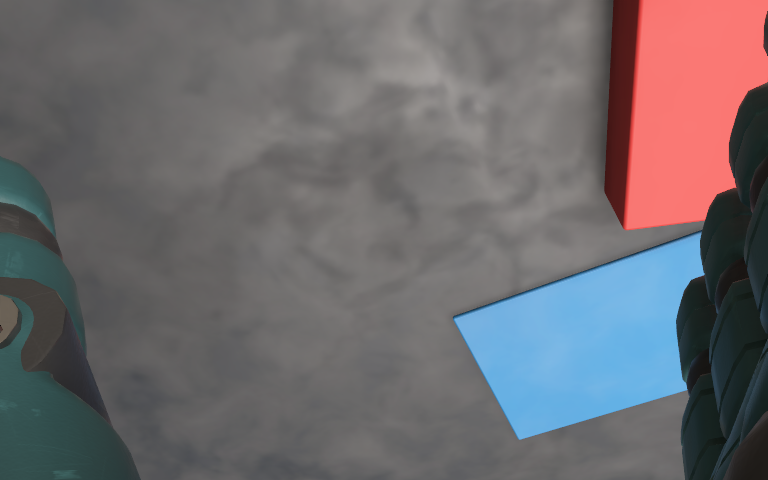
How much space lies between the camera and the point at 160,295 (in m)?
0.388

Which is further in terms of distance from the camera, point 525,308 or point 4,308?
point 525,308

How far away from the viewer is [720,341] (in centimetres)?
14.9

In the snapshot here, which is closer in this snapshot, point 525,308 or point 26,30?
point 26,30

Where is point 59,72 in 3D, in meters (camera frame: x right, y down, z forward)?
(-0.144, -0.074, 0.311)

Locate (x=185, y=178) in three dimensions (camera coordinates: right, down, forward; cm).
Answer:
(-9.7, -3.0, 34.5)

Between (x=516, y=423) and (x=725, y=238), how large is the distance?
31.2cm

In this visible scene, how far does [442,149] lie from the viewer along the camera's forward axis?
33.8cm

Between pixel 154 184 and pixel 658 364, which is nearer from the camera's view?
pixel 154 184

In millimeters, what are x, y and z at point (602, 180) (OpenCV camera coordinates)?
(109, -30, 350)

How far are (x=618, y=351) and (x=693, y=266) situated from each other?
0.228 ft

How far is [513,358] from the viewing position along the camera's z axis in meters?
0.418

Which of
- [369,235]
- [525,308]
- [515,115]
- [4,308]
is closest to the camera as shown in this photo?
[4,308]

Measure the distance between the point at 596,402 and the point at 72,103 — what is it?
1.126 ft

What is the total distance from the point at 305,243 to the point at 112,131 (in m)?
0.108

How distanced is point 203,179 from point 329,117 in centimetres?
7.1

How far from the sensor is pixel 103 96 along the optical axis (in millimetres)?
319

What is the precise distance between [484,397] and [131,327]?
8.53 inches

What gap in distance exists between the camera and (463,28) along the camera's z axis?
303mm

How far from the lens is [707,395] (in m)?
0.160

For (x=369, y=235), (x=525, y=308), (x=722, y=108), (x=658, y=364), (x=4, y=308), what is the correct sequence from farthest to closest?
1. (x=658, y=364)
2. (x=525, y=308)
3. (x=369, y=235)
4. (x=722, y=108)
5. (x=4, y=308)

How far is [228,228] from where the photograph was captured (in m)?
0.363

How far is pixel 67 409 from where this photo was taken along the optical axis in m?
0.103
